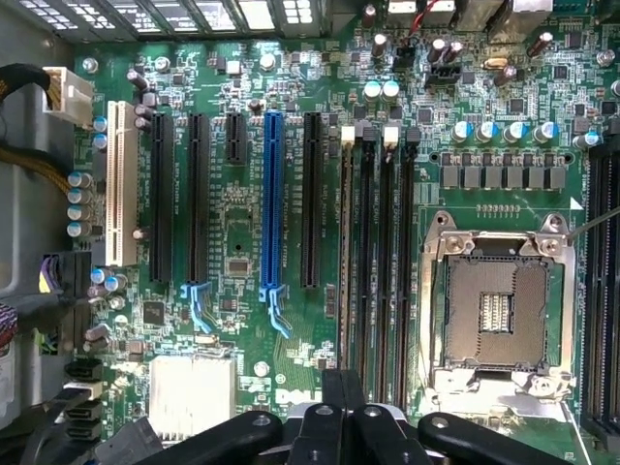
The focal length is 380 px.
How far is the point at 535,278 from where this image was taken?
0.632 feet

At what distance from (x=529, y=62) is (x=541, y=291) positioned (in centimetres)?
11.7

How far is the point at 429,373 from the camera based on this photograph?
0.198m

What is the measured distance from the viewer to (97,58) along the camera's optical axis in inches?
8.34

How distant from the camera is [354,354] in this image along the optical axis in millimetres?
201

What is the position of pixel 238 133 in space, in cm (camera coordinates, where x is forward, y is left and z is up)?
(19.8, 3.7, 5.4)

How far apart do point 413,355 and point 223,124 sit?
16.0 cm

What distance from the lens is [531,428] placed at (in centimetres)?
19.6

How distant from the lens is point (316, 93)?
203 mm

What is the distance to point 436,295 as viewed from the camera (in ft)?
0.649

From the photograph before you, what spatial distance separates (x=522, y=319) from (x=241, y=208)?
15.8cm

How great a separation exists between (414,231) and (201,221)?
113 millimetres

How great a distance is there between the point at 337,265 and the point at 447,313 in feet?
0.202

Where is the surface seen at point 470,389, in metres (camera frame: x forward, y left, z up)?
(0.193, -0.082, -0.078)

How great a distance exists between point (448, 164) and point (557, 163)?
5.5 centimetres

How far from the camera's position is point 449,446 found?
0.085 meters

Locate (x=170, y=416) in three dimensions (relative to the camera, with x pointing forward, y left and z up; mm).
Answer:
(202, 74, -96)

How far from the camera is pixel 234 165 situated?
0.207m
